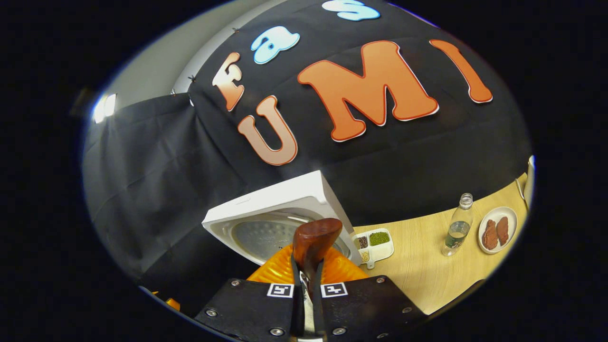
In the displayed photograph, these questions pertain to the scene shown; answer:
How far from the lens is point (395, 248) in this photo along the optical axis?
370 millimetres

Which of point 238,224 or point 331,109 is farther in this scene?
point 331,109

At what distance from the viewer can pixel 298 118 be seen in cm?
50.9

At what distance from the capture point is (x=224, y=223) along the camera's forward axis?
7.25 inches

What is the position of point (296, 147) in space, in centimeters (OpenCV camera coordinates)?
(-3.5, -12.2, 58.4)

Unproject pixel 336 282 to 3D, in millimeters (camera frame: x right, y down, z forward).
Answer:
(20, 78, 72)

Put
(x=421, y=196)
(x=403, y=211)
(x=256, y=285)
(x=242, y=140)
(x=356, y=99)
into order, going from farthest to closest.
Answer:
(x=242, y=140)
(x=403, y=211)
(x=421, y=196)
(x=356, y=99)
(x=256, y=285)

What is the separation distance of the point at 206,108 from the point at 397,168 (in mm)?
1033

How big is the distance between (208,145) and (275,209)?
888 mm

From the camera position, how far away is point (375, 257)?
0.368 m

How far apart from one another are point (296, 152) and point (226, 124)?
0.454m

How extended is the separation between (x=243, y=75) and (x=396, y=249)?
95.9cm

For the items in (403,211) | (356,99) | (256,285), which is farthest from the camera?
(403,211)

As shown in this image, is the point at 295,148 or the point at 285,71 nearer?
the point at 285,71

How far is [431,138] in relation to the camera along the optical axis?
329mm

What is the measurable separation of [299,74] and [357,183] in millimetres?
490

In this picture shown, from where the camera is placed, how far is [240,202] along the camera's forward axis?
0.581ft

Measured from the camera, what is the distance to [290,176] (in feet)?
2.249

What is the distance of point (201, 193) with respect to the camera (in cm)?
68.1

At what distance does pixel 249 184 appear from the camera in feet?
2.868

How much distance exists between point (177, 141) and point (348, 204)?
39.33 inches

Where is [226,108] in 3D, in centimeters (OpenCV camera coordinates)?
(-40.5, -39.0, 64.2)

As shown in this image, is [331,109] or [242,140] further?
[242,140]
